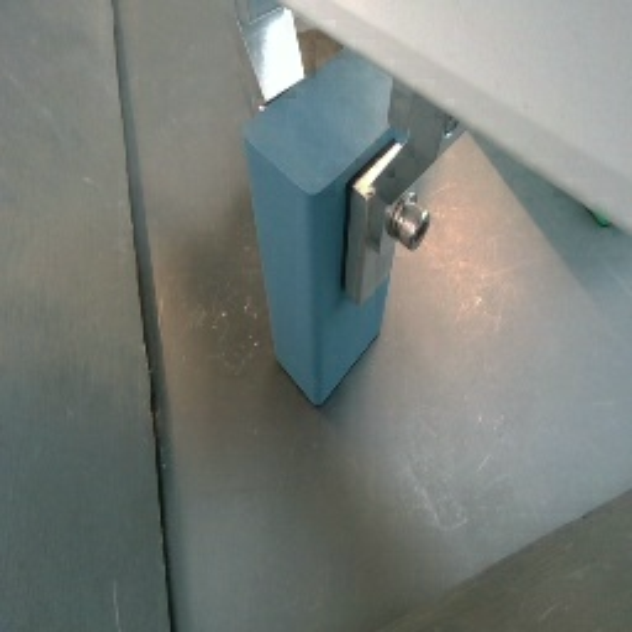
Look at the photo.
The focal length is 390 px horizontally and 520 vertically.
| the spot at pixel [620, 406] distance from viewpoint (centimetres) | 18 |
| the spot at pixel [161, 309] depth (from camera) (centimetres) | 22 |
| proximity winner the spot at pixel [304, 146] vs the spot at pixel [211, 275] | spot at pixel [304, 146] |
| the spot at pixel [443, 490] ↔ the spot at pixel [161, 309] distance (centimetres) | 16 |
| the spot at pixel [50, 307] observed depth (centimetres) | 17 |
